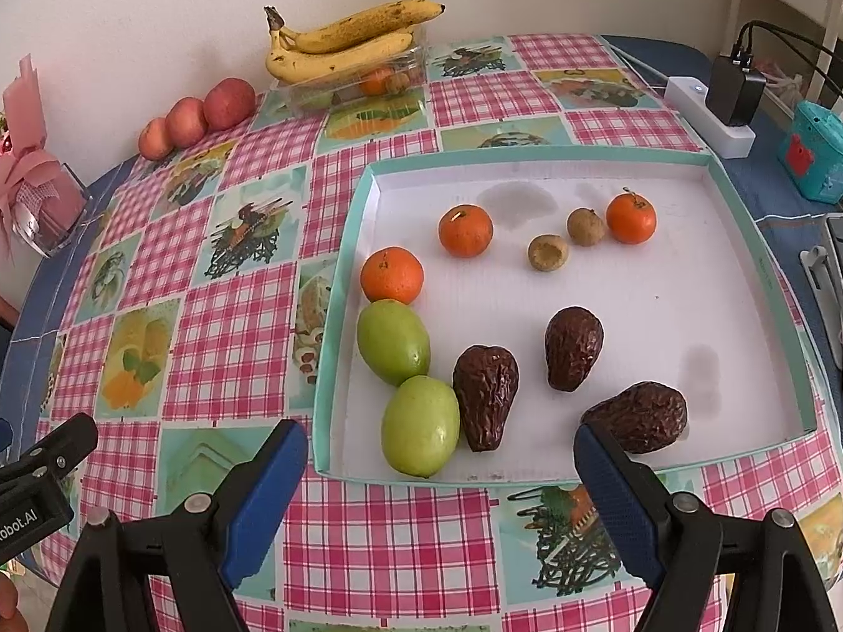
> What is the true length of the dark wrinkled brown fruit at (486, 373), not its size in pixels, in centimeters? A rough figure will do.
roughly 5 centimeters
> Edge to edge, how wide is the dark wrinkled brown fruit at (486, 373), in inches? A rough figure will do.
roughly 1 inch
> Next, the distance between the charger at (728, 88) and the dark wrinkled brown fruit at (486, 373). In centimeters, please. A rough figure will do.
roughly 35 centimeters
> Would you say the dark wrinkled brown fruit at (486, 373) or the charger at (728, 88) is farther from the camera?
the charger
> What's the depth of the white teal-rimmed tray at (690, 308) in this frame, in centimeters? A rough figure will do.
roughly 21 centimeters
